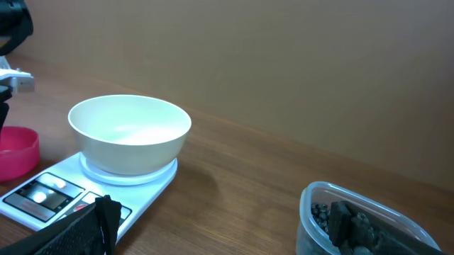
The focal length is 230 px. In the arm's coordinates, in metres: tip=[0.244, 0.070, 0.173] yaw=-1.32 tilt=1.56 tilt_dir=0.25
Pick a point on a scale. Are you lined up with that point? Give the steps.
Scale: at (64, 188)
Where the gripper would land if it went straight down: below the image
Error right in the image ≈ -0.178 m
Error up in the image ≈ 0.158 m
Image right, in the arm's axes = (cos(yaw), sin(yaw)) = (cos(-1.32), sin(-1.32)) = (0.248, -0.969)
Image up, in the arm's axes = (-sin(yaw), cos(yaw)) = (0.969, 0.248)
Move = error right × image right + error up × image up = -0.178 × (0.248, -0.969) + 0.158 × (0.969, 0.248) = (0.109, 0.212) m
New position = tip + move = (0.244, 0.070) + (0.109, 0.212) = (0.353, 0.282) m
Distance to move = √(0.109² + 0.212²) = 0.238 m
Lined up (within 0.02 m)? 0.238 ≥ 0.02, so no
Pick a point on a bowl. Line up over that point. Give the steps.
Bowl: at (131, 127)
Where the gripper would land if it went straight down: below the image
Error right in the image ≈ -0.143 m
Error up in the image ≈ 0.292 m
Image right, in the arm's axes = (cos(yaw), sin(yaw)) = (cos(-1.32), sin(-1.32)) = (0.248, -0.969)
Image up, in the arm's axes = (-sin(yaw), cos(yaw)) = (0.969, 0.248)
Move = error right × image right + error up × image up = -0.143 × (0.248, -0.969) + 0.292 × (0.969, 0.248) = (0.247, 0.211) m
New position = tip + move = (0.244, 0.070) + (0.247, 0.211) = (0.491, 0.281) m
Distance to move = √(0.247² + 0.211²) = 0.325 m
Lined up before the move (within 0.02 m)? 0.325 ≥ 0.02, so no
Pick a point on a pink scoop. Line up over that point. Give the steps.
Pink scoop: at (19, 138)
Where the gripper would land if it went straight down: below the image
Error right in the image ≈ -0.289 m
Error up in the image ≈ 0.231 m
Image right, in the arm's axes = (cos(yaw), sin(yaw)) = (cos(-1.32), sin(-1.32)) = (0.248, -0.969)
Image up, in the arm's axes = (-sin(yaw), cos(yaw)) = (0.969, 0.248)
Move = error right × image right + error up × image up = -0.289 × (0.248, -0.969) + 0.231 × (0.969, 0.248) = (0.152, 0.337) m
New position = tip + move = (0.244, 0.070) + (0.152, 0.337) = (0.396, 0.407) m
Distance to move = √(0.152² + 0.337²) = 0.370 m
Lined up before the move (within 0.02 m)? 0.370 ≥ 0.02, so no
